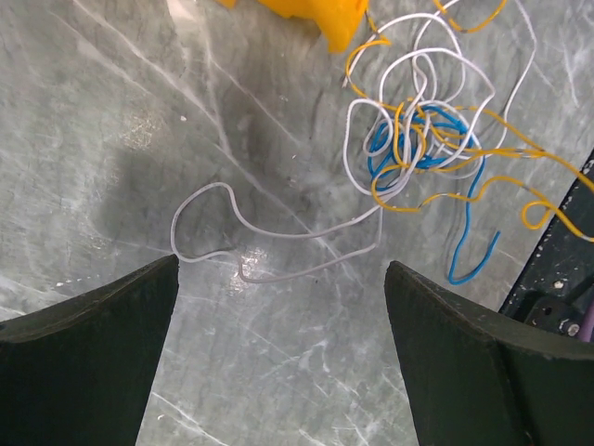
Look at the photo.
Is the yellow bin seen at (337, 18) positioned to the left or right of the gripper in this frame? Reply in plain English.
The side of the gripper that the yellow bin seen at (337, 18) is on is the right.
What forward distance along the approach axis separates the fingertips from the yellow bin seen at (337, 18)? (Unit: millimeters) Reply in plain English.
Measured along the approach axis, the fingertips are short of the yellow bin seen at (337, 18) by 65 mm.
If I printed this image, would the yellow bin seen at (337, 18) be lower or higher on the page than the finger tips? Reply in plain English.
In the image, the yellow bin seen at (337, 18) appears higher than the finger tips.
